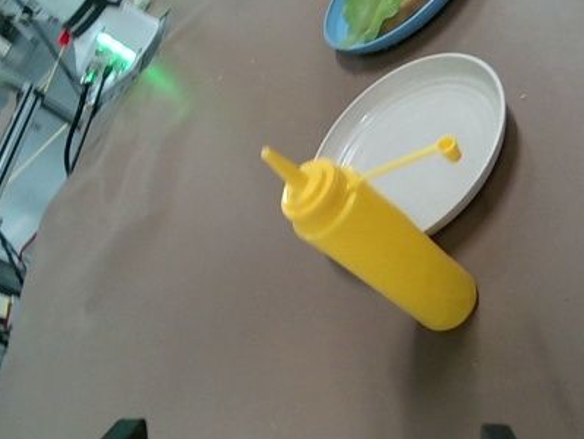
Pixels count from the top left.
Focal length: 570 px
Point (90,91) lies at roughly 127.0 cm from the camera.
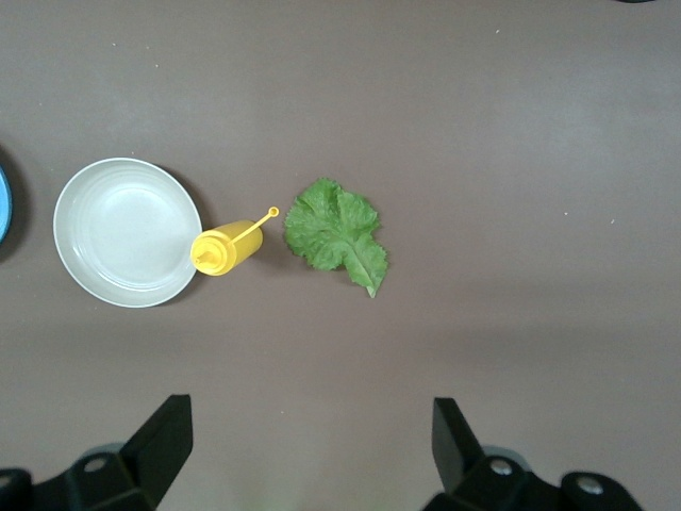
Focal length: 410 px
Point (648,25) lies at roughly 50.4 cm from the camera.
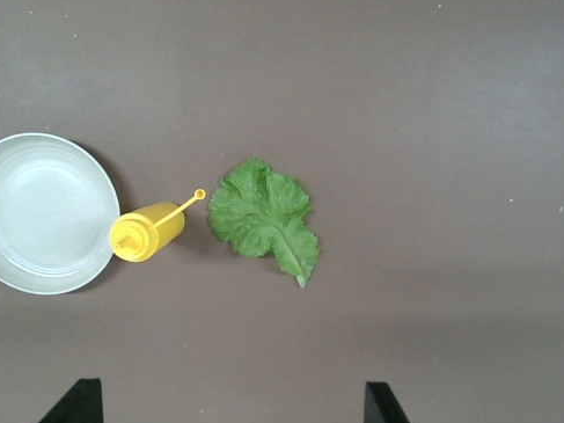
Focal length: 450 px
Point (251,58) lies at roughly 53.9 cm from the camera.
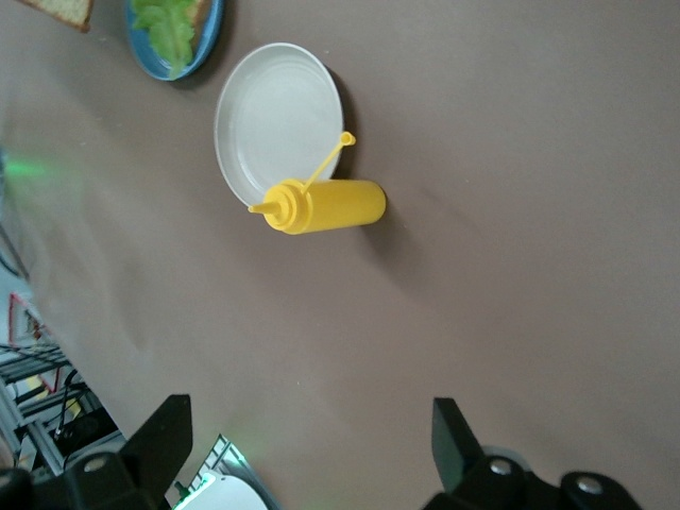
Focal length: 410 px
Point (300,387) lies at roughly 55.7 cm from the camera.
